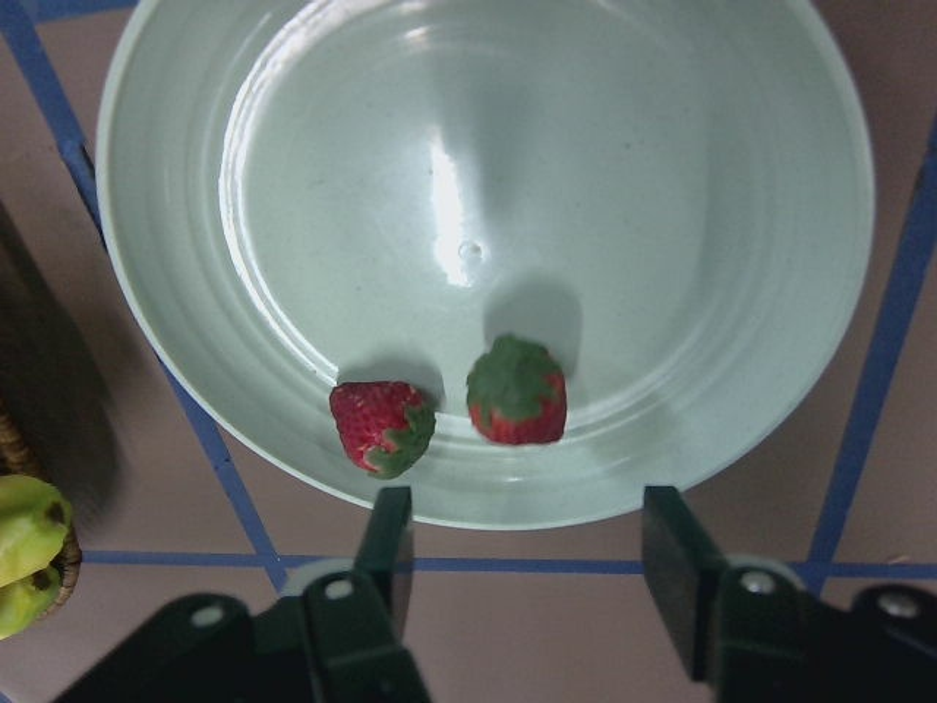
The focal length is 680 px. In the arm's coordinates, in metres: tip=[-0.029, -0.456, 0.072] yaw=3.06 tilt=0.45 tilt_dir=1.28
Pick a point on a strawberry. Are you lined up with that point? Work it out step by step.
Strawberry: pixel (516, 381)
Spot straight below the gripper: (540, 364)
Gap right in the picture ≈ -0.007 m
Gap up in the picture ≈ -0.003 m
Picture right, in the arm's axes = (cos(yaw), sin(yaw)) = (cos(3.06), sin(3.06)) = (-0.997, 0.082)
Picture up, in the arm's axes = (-sin(yaw), cos(yaw)) = (-0.082, -0.997)
Move = gap right × picture right + gap up × picture up = -0.007 × (-0.997, 0.082) + (-0.003) × (-0.082, -0.997) = (0.007, 0.002) m
Target = tip + move = (-0.029, -0.456) + (0.007, 0.002) = (-0.022, -0.454) m
Distance to move = √(0.007² + 0.002²) = 0.007 m
Lined up (within 0.02 m)? 0.007 < 0.02, so yes
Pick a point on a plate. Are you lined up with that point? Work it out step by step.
Plate: pixel (353, 189)
Spot straight below the gripper: (540, 364)
Gap right in the picture ≈ -0.053 m
Gap up in the picture ≈ 0.050 m
Picture right, in the arm's axes = (cos(yaw), sin(yaw)) = (cos(3.06), sin(3.06)) = (-0.997, 0.082)
Picture up, in the arm's axes = (-sin(yaw), cos(yaw)) = (-0.082, -0.997)
Move = gap right × picture right + gap up × picture up = -0.053 × (-0.997, 0.082) + 0.050 × (-0.082, -0.997) = (0.049, -0.054) m
Target = tip + move = (-0.029, -0.456) + (0.049, -0.054) = (0.020, -0.510) m
Distance to move = √(0.049² + (-0.054)²) = 0.073 m
Lined up (within 0.02 m)? 0.073 ≥ 0.02, so no
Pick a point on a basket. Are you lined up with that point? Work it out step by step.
Basket: pixel (18, 460)
Spot straight below the gripper: (540, 364)
Gap right in the picture ≈ -0.173 m
Gap up in the picture ≈ -0.035 m
Picture right, in the arm's axes = (cos(yaw), sin(yaw)) = (cos(3.06), sin(3.06)) = (-0.997, 0.082)
Picture up, in the arm's axes = (-sin(yaw), cos(yaw)) = (-0.082, -0.997)
Move = gap right × picture right + gap up × picture up = -0.173 × (-0.997, 0.082) + (-0.035) × (-0.082, -0.997) = (0.175, 0.021) m
Target = tip + move = (-0.029, -0.456) + (0.175, 0.021) = (0.146, -0.435) m
Distance to move = √(0.175² + 0.021²) = 0.176 m
Lined up (within 0.02 m)? 0.176 ≥ 0.02, so no
